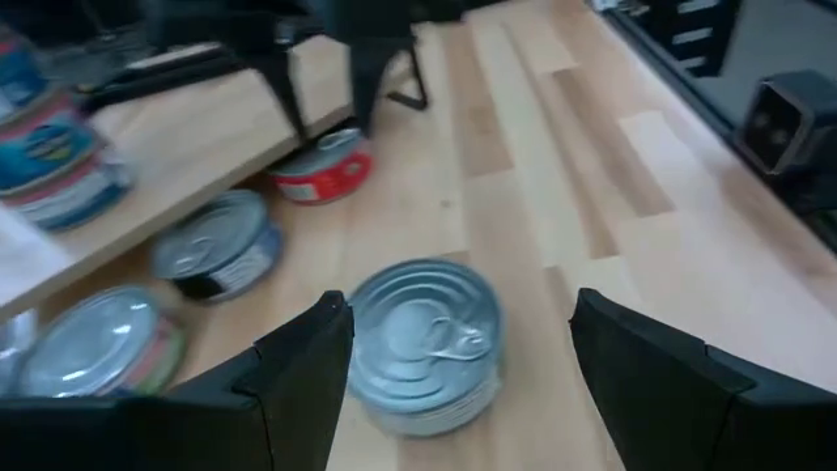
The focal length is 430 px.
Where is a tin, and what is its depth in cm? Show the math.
Pixel: (425, 342)
Opposite edges: (422, 436), (428, 260)
Apparent span = sqrt((428 - 422)**2 + (436 - 260)**2) = 176 px
Actual span ~ 8.6 cm
Depth = focal length * actual span / apparent span = 430 * 8.6 / 176 = 21.0 cm
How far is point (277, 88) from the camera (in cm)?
24.7
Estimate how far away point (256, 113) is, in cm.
39.3
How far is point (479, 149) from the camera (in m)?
0.352
